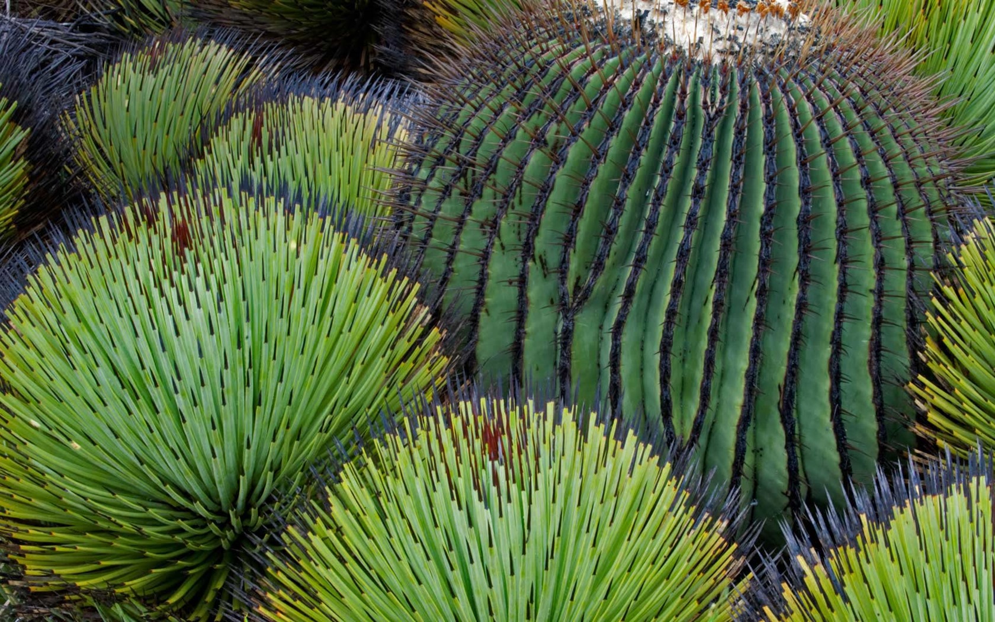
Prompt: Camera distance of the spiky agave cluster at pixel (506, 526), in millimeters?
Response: 1218 mm

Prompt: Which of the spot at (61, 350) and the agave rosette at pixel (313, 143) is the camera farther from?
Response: the agave rosette at pixel (313, 143)

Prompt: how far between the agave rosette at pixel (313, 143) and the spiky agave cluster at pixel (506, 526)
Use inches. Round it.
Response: 33 in

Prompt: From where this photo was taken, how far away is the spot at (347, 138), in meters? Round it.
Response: 1.93 m

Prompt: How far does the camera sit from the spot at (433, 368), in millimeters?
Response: 1480 mm

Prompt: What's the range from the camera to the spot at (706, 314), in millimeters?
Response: 1477 mm

